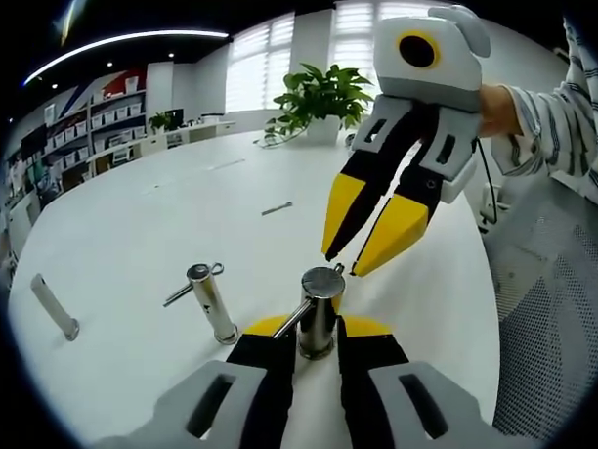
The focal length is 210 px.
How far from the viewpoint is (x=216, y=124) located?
272.4 cm

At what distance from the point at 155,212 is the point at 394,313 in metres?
0.34

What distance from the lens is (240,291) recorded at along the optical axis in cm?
16.2

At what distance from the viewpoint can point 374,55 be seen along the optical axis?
3.97 inches

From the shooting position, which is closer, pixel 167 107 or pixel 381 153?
pixel 381 153

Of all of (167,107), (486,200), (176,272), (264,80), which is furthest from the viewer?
(167,107)

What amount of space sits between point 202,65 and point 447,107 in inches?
221.09

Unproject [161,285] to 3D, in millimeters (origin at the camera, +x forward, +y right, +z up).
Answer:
(156, -129, -56)

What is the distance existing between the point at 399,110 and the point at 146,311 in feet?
0.83

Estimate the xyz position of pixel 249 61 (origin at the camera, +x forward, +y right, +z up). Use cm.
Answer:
(277.9, -94.2, 291.2)

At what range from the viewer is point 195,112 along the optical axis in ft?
13.61

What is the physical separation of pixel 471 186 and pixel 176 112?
436.3 cm

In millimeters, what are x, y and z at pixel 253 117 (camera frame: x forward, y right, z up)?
(3159, -802, 1819)

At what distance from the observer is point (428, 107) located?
0.357 ft

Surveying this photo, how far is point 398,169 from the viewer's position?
53.0cm

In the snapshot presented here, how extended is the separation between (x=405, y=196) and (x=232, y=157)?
0.58m

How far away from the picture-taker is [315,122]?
73.1 centimetres

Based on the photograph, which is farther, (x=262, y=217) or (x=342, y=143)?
(x=342, y=143)

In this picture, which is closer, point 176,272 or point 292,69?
point 176,272

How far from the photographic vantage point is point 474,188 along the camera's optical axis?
5.239 ft

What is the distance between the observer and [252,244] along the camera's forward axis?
0.718 ft

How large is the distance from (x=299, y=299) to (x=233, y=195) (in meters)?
0.23

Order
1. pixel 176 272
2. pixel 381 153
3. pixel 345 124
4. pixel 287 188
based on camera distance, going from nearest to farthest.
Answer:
pixel 381 153, pixel 176 272, pixel 287 188, pixel 345 124
